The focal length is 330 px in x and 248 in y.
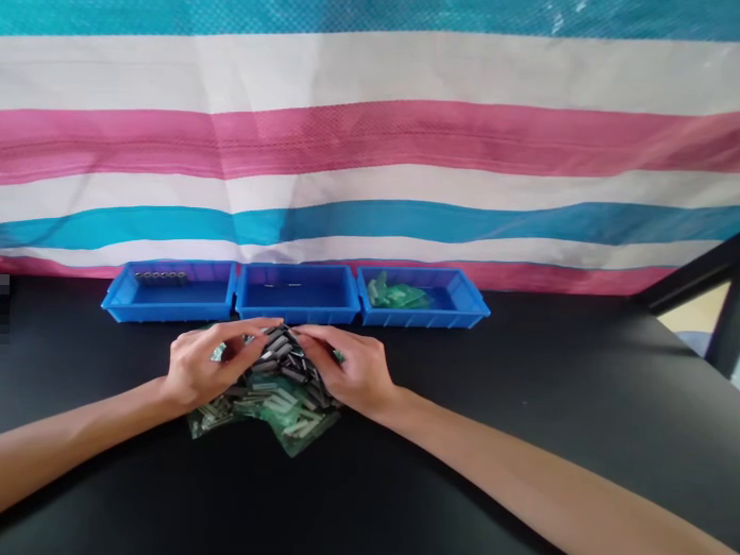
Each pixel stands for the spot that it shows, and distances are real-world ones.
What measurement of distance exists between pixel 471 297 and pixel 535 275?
137mm

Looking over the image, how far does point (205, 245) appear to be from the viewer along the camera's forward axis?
16.41 inches

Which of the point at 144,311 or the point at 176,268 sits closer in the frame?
the point at 144,311

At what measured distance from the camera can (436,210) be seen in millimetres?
386

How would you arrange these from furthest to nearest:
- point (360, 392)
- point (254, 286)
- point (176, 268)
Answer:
point (254, 286) → point (176, 268) → point (360, 392)

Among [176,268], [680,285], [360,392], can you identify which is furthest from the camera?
[680,285]

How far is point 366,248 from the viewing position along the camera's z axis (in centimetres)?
45.9

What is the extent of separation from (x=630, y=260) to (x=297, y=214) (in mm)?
457

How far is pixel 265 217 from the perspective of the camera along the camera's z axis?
336 millimetres

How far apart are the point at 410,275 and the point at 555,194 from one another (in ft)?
0.683

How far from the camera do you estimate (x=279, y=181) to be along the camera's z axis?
11.37 inches

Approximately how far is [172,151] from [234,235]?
5.64 inches

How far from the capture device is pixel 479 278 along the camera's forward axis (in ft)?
1.817

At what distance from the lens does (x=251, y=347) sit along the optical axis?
29.9cm

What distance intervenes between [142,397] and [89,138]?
29.9cm

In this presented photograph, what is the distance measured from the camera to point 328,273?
458 millimetres

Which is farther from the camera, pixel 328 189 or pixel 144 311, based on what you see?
pixel 144 311

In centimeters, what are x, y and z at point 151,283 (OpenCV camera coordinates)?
(-29.2, 1.4, 40.0)

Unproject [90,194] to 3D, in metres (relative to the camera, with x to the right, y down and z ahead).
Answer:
(-0.257, -0.100, 0.249)

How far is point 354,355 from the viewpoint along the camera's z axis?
0.310 metres

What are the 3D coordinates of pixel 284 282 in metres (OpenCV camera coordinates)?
(-0.121, 0.012, 0.460)

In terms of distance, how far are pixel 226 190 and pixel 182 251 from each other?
0.194 m

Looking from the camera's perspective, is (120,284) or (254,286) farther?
(254,286)
